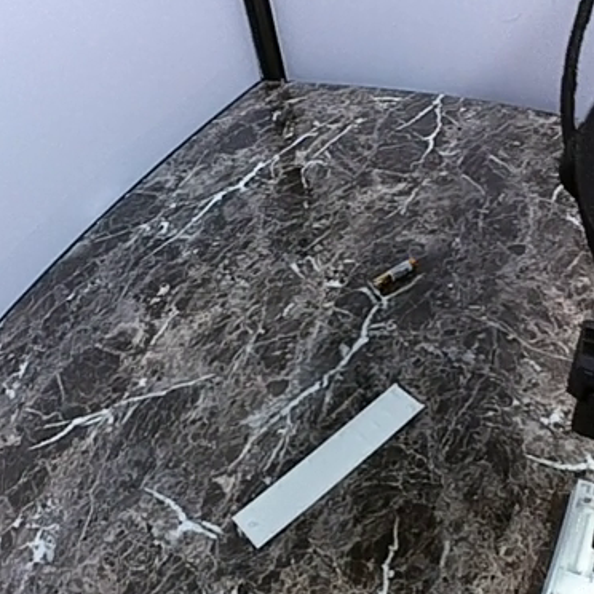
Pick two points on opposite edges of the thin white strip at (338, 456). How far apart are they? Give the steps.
Physical span ≈ 14.8 cm
Edges: (244, 534), (411, 397)
Span in pixels = √((411 - 244)² + (534 - 397)²) = 216 px
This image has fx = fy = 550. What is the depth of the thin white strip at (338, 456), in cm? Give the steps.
Depth = focal length × physical span / span in pixels = 550 × 14.8 / 216 = 37.7 cm
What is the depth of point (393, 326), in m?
0.431
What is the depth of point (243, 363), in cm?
43.7
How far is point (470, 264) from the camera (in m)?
0.457
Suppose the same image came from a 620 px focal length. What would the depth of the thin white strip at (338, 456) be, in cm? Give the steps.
Depth = focal length × physical span / span in pixels = 620 × 14.8 / 216 = 42.5 cm
